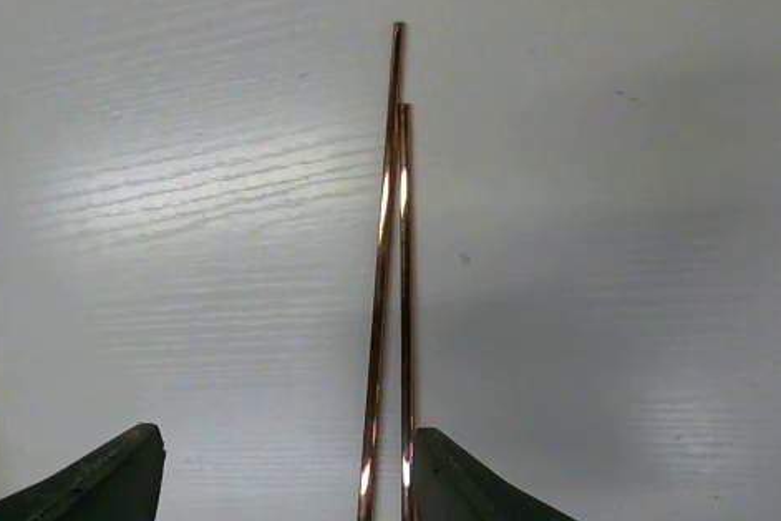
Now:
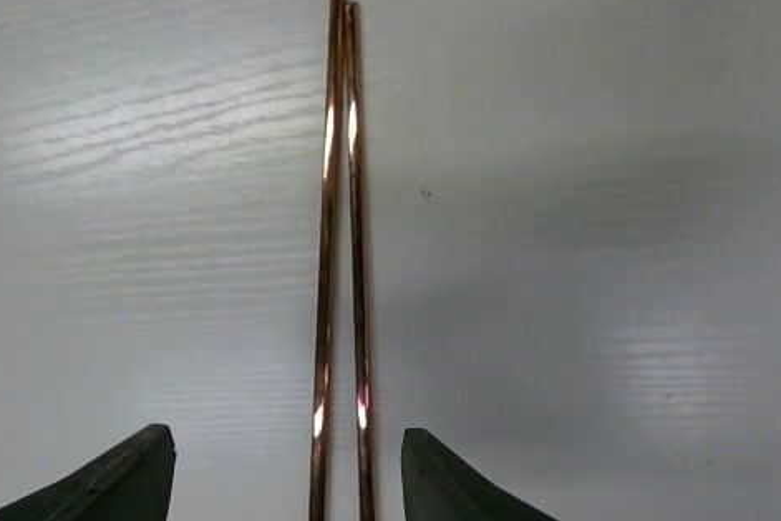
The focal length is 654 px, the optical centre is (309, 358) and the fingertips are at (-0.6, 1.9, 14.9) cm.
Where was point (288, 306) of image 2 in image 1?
[343, 350]
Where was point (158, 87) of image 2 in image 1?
[241, 167]
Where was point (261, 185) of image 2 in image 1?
[324, 248]
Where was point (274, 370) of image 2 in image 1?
[328, 407]
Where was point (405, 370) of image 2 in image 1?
[446, 405]
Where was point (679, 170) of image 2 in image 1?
[687, 240]
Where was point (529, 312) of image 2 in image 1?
[556, 361]
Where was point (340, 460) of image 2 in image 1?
[385, 491]
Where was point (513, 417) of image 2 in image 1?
[541, 453]
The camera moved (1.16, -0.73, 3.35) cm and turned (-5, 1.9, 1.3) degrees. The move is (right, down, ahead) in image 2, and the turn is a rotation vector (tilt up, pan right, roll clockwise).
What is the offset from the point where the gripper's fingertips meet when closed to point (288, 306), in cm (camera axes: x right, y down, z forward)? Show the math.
In image 1: (343, 350)
Lens distortion: small
Corrected for the turn = (343, 350) rotated by (5, -1.9, -1.3) degrees = (321, 292)
Shift in x = 321 - 288 = 33 px
Pixels from centre = 321 - 309 = 12 px
Depth = (focal length * move right - pixels from centre * move ahead) / shift = (654 * 1.16 - 12 * 3.35) / 33 = (758.64 - 40.2) / 33 = 718.44 / 33 = 21.8 cm
Right of the camera = (x - centre x) * depth / focal length = (288 - 309) * 21.8 / 654 = -0.7 cm
Down from the camera = (y - centre y) * depth / focal length = (306 - 358) * 21.8 / 654 = -1.7 cm
From the fingertips = (right, down, depth) - fingertips = (-0.7, -1.7, 21.8) - (-0.6, 1.9, 14.9) = (-0.1, -3.6, 6.9) cm
Between the fingers? no
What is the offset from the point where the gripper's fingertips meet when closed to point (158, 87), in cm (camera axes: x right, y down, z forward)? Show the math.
In image 1: (241, 167)
Lens distortion: small
Corrected for the turn = (241, 167) rotated by (5, -1.9, -1.3) degrees = (211, 104)
Shift in x = 211 - 158 = 53 px
Pixels from centre = 211 - 309 = -98 px
Depth = (focal length * move right - pixels from centre * move ahead) / shift = (654 * 1.16 - (-98) * 3.35) / 53 = (758.64 - (-328.3)) / 53 = 1086.94 / 53 = 20.5 cm
Right of the camera = (x - centre x) * depth / focal length = (158 - 309) * 20.5 / 654 = -4.7 cm
Down from the camera = (y - centre y) * depth / focal length = (87 - 358) * 20.5 / 654 = -8.5 cm
From the fingertips = (right, down, depth) - fingertips = (-4.7, -8.5, 20.5) - (-0.6, 1.9, 14.9) = (-4.1, -10.4, 5.6) cm
Between the fingers? no
